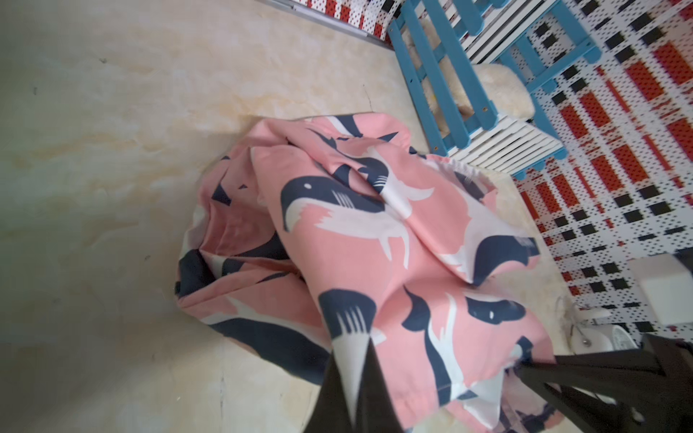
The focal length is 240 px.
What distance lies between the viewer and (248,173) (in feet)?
0.617

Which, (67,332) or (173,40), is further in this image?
(173,40)

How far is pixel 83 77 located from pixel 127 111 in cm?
3.4

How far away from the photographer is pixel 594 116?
1.563 ft

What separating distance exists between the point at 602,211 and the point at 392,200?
1.802ft

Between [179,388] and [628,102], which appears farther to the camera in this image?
[628,102]

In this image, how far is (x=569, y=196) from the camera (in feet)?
1.683

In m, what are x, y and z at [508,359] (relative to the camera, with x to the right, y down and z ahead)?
(0.120, 0.103, 0.182)

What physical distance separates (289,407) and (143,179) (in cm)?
18.0

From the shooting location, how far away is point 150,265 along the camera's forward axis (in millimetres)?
154

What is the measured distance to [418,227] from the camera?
0.604 ft

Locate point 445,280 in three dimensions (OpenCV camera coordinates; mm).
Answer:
(71, 46, 179)

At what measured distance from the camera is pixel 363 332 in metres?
0.085

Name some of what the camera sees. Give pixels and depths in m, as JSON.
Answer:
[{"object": "shorts", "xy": [374, 244], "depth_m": 0.137}]

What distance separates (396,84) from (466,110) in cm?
12.8

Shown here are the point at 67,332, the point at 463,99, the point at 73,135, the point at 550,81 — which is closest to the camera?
the point at 67,332

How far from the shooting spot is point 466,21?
35.7 cm

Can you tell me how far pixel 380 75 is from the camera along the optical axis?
1.330 feet
